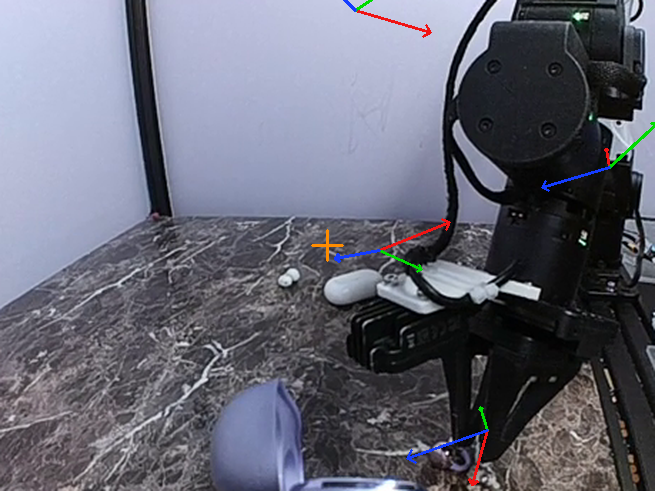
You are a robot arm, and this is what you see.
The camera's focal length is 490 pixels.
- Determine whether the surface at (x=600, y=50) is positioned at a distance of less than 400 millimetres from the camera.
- Yes.
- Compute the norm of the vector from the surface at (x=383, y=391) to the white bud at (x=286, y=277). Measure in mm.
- The distance separating the surface at (x=383, y=391) and the white bud at (x=286, y=277) is roughly 232 millimetres.
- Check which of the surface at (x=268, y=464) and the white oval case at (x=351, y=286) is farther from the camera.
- Out of the surface at (x=268, y=464) and the white oval case at (x=351, y=286), the one further from the camera is the white oval case at (x=351, y=286).
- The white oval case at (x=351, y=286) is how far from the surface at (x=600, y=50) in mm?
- The segment joining the surface at (x=600, y=50) and the white oval case at (x=351, y=286) has a length of 345 millimetres.
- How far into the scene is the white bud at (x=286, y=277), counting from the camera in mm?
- The z-distance from the camera to the white bud at (x=286, y=277) is 569 millimetres.
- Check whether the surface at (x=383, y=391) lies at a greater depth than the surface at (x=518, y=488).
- Yes.
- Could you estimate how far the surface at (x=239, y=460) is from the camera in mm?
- Along the camera's viewing axis, the surface at (x=239, y=460) is 83 millimetres out.
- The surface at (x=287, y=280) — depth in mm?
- Along the camera's viewing axis, the surface at (x=287, y=280) is 565 millimetres out.
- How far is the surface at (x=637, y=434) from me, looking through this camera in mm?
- From the lens, the surface at (x=637, y=434) is about 284 millimetres away.
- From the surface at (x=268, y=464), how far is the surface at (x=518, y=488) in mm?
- A string stretched from the surface at (x=268, y=464) to the surface at (x=518, y=488) would measure 248 millimetres.
